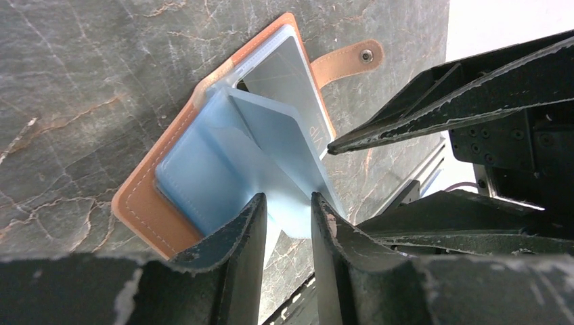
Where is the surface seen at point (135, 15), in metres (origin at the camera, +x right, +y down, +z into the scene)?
(-0.064, -0.061, 0.120)

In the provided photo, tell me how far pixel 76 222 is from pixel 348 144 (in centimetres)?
12.2

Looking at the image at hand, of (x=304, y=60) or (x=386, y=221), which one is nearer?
(x=386, y=221)

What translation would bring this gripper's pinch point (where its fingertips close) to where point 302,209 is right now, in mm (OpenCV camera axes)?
(7, 5, 0)

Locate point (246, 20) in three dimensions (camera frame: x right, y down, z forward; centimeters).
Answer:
(-2.6, -8.0, 16.4)

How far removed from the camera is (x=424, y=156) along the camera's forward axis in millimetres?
510

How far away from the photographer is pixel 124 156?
12.4 cm

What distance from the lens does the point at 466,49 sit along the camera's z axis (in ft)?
1.763

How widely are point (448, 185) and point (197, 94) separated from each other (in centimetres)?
64.7

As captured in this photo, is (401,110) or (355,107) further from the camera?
(355,107)

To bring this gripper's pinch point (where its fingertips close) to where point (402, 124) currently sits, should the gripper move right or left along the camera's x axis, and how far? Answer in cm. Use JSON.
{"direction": "right", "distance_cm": 5.4}

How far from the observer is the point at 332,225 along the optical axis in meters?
0.100

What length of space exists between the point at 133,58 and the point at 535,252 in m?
0.192

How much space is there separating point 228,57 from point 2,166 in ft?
0.346

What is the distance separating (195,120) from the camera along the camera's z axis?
0.400ft

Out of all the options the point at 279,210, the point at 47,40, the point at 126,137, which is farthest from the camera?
the point at 279,210

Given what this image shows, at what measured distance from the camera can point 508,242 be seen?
0.131 m

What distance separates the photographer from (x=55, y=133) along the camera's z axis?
0.344 feet

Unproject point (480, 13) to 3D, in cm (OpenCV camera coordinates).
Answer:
(33.3, -26.4, 51.1)

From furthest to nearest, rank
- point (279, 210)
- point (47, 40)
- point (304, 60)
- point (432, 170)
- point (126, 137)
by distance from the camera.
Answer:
point (432, 170), point (304, 60), point (279, 210), point (126, 137), point (47, 40)

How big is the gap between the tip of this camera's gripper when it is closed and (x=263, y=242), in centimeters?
3.3

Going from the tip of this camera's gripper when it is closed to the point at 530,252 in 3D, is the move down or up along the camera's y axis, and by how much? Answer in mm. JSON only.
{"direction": "down", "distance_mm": 21}

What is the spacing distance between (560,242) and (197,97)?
172 millimetres

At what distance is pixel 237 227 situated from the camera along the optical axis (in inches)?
3.85

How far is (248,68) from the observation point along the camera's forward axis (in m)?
0.160

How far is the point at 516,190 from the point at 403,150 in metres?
0.264

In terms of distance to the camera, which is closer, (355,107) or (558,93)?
(558,93)
